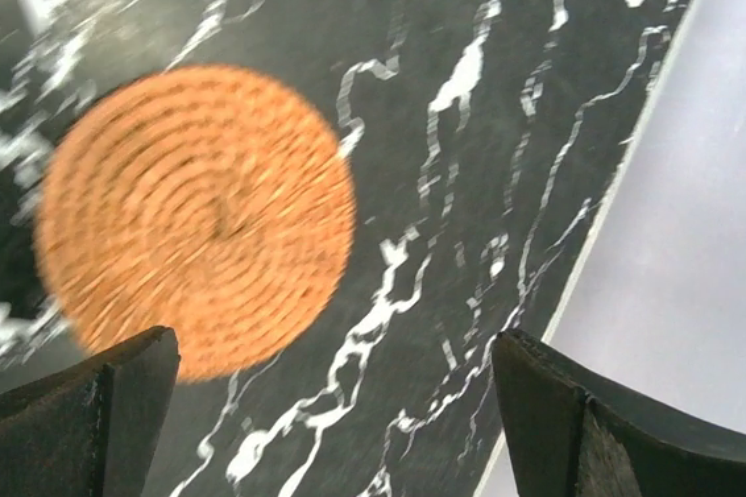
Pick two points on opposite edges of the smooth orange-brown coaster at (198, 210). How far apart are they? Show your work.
True span ≈ 9.7 cm
Edge pixels: (48, 170), (344, 267)
Span in the image = √((344 - 48)² + (267 - 170)²) = 311 px
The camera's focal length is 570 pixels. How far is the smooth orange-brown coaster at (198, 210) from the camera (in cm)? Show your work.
Distance = focal length · true span / span in the image = 570 · 9.7 / 311 = 17.8 cm
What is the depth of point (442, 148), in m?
0.22
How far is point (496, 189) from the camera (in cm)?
23.8
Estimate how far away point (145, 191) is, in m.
0.16
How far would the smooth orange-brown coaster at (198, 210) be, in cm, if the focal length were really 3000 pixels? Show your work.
Distance = focal length · true span / span in the image = 3000 · 9.7 / 311 = 93.6 cm
